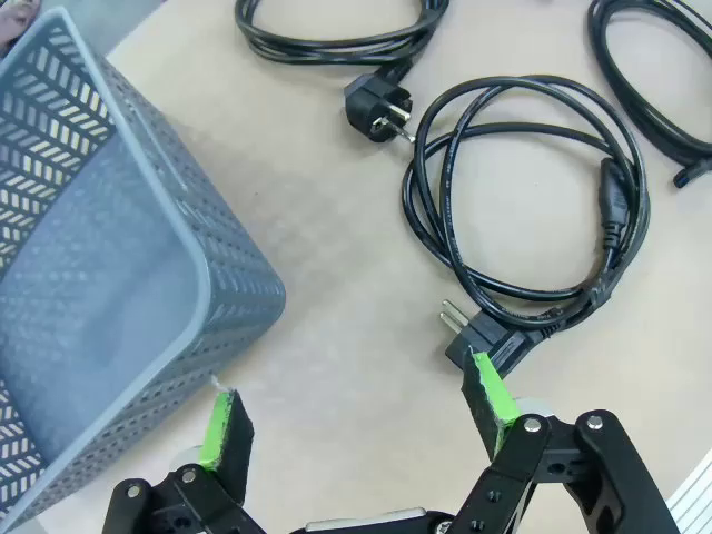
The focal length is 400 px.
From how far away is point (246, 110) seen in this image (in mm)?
261

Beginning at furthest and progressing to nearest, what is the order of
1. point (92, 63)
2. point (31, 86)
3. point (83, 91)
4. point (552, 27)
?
point (552, 27) → point (83, 91) → point (31, 86) → point (92, 63)

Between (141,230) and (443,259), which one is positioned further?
(141,230)

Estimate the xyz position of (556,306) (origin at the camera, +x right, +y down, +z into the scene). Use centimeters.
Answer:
(12.4, 2.1, 23.0)

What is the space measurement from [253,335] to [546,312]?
0.573ft

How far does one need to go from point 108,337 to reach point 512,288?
280mm

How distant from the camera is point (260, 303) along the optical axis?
19.5 centimetres

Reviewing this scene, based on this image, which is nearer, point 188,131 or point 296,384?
point 296,384

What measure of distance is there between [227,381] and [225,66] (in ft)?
0.75

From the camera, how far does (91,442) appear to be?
129 millimetres

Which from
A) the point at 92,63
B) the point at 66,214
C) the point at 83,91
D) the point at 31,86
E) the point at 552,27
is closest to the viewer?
the point at 92,63

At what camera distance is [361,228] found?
0.807 feet

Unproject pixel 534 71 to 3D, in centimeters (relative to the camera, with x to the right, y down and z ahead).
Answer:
(12.5, -14.3, 24.3)

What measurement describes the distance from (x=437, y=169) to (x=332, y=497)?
221 mm

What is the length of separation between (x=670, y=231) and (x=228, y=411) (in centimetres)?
29.2

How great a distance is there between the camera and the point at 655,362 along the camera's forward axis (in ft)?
0.72

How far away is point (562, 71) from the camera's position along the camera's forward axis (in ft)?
0.79

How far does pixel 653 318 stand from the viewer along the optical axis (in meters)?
0.22

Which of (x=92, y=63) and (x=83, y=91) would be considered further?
(x=83, y=91)

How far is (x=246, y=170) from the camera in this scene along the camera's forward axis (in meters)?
0.26

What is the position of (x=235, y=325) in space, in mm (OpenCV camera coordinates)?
(-55, 23, 174)

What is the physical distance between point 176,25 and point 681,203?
0.43 m

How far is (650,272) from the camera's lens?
0.23 metres
